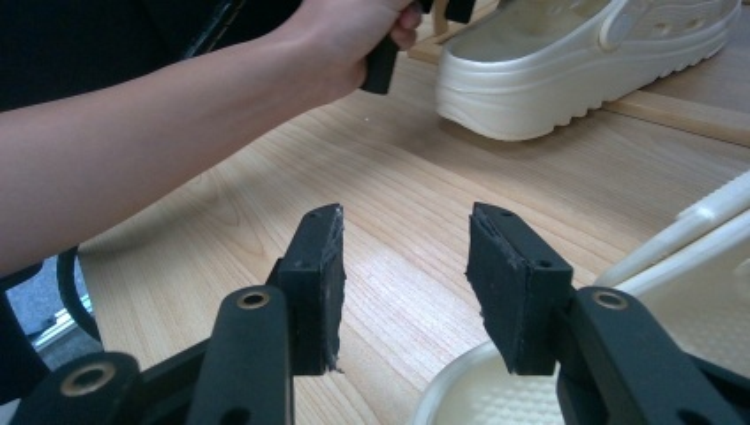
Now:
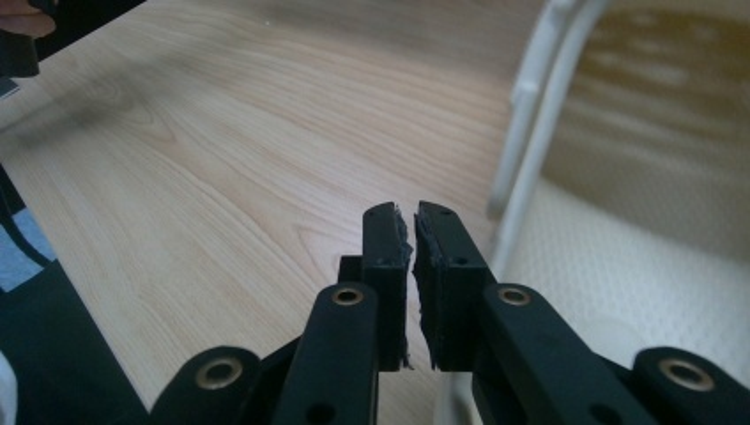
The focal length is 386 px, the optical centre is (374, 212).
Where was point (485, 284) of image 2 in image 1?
on the gripper
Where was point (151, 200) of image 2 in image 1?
hidden
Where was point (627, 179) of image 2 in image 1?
out of view
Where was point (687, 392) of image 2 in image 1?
on the gripper
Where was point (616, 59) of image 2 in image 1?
out of view
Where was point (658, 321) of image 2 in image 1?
out of view
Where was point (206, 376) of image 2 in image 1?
on the gripper
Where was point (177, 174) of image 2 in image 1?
hidden
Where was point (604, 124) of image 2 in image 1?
out of view
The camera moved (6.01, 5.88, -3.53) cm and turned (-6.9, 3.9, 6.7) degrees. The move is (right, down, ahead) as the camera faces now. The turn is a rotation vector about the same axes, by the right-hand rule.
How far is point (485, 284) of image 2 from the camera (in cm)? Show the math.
Match in image 1: it moves with the camera, so can't triangulate
Depth: about 7.5 cm
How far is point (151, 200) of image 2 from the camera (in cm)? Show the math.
Match in image 1: hidden, so can't triangulate
Depth: about 24.3 cm
